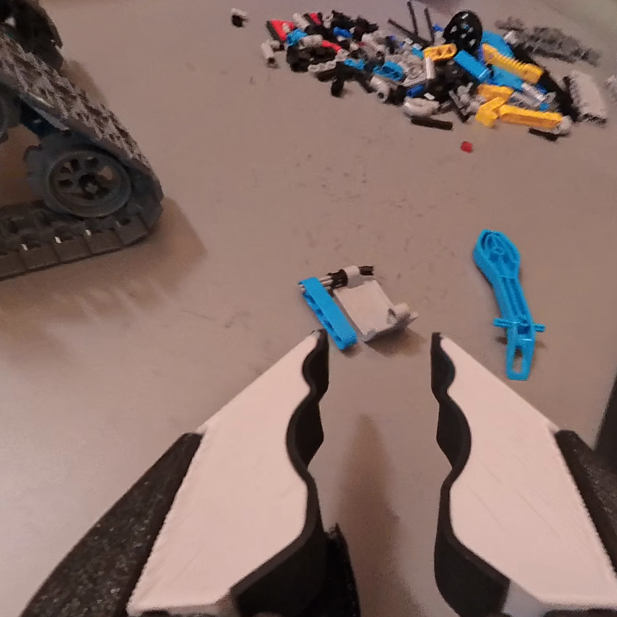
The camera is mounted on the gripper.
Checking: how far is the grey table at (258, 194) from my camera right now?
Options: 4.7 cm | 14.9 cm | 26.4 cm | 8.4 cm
26.4 cm
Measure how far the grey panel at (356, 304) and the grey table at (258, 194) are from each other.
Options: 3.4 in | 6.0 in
3.4 in
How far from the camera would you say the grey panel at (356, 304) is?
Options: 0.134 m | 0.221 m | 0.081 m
0.221 m
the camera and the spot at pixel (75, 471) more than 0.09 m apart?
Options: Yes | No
Yes
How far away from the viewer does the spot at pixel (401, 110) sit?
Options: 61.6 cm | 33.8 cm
33.8 cm
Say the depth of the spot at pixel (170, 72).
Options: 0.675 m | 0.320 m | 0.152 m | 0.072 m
0.320 m
